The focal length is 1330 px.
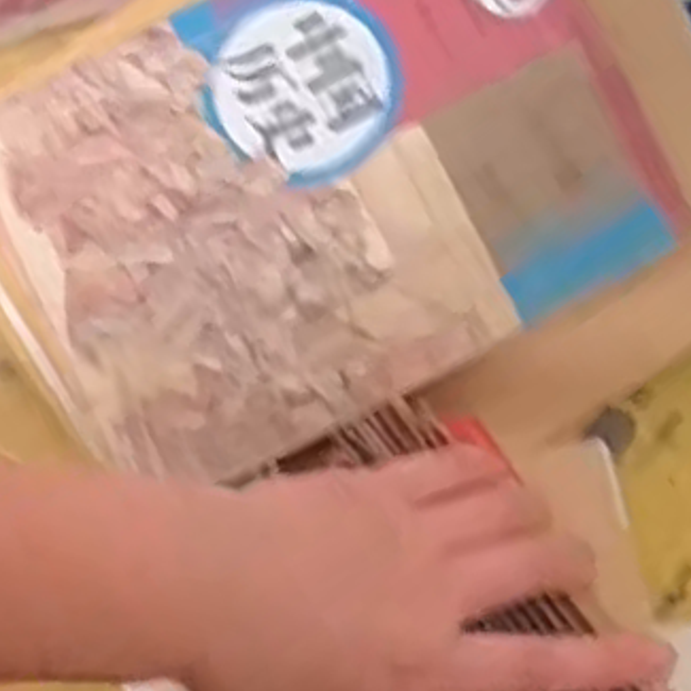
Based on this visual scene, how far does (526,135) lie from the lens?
0.538 meters

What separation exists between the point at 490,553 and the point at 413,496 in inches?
1.22

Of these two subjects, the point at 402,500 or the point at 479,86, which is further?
the point at 479,86

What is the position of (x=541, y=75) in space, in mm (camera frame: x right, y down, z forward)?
(79, -109, 537)

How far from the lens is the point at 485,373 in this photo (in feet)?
1.778

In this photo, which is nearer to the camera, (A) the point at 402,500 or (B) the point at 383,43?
(A) the point at 402,500

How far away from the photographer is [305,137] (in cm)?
54.1

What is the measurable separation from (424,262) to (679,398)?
0.126 meters

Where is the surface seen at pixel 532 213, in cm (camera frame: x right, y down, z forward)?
(7.6, -5.3, 54.0)

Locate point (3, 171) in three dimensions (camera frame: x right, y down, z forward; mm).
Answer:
(-142, -73, 544)

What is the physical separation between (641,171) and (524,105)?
0.054 metres

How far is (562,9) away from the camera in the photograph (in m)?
0.536

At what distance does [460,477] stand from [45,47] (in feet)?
0.876

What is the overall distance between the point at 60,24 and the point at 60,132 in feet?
0.177

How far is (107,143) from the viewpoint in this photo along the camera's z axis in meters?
0.547

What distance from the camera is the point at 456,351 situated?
54.0cm

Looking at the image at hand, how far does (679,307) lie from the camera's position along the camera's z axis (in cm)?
55.8

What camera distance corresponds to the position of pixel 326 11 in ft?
1.801

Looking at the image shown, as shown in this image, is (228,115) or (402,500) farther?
(228,115)

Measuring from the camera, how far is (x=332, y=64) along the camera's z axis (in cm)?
54.6

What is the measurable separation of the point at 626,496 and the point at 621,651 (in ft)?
0.449
